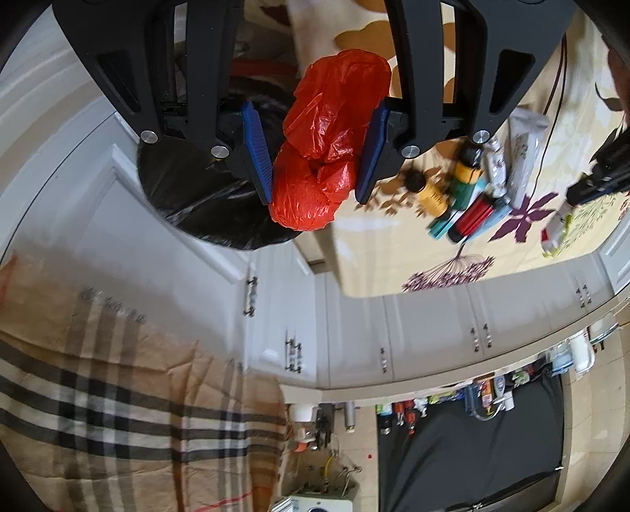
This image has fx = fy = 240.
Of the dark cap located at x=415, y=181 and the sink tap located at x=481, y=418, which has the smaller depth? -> Should be the dark cap.
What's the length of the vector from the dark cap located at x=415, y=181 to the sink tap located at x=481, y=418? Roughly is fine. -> Approximately 158 cm.
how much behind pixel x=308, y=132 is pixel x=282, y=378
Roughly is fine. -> Estimated 64 cm.
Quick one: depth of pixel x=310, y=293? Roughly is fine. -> I'd say 123 cm.
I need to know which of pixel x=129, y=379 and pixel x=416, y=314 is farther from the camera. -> The farther one is pixel x=416, y=314.
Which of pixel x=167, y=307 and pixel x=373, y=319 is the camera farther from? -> Pixel x=373, y=319 is the farther one.
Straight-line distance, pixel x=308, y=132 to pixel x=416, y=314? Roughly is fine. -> approx 113 cm
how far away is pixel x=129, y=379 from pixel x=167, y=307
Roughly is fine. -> ~18 cm
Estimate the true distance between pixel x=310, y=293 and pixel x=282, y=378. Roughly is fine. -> The distance is about 55 cm.
